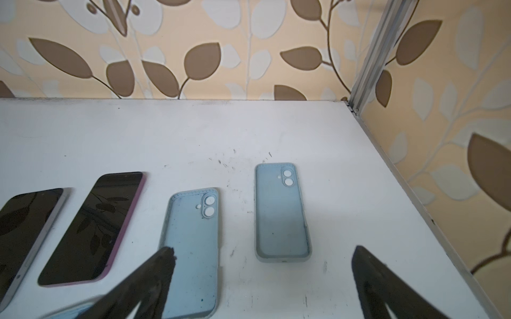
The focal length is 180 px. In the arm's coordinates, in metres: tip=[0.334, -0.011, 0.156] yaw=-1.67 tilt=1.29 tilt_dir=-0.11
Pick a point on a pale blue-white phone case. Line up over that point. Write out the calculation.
Pale blue-white phone case: pixel (283, 240)
Where the gripper would land: (253, 309)
Offset right in the image ≈ 0.037 m
Offset up in the image ≈ 0.066 m
Image right, in the arm's axes = (cos(yaw), sin(yaw)) = (cos(-1.67), sin(-1.67)) = (-0.099, -0.995)
Image up, in the arm's axes = (-sin(yaw), cos(yaw)) = (0.995, -0.099)
Move = offset right · image right + offset up · image up = 0.037 · (-0.099, -0.995) + 0.066 · (0.995, -0.099) = (0.062, -0.043) m
New position = tip + move = (0.334, -0.011) + (0.062, -0.043) = (0.396, -0.054) m
Distance to move = √(0.062² + (-0.043)²) = 0.075 m
Lined up before moving (within 0.02 m)? 0.075 ≥ 0.02, so no
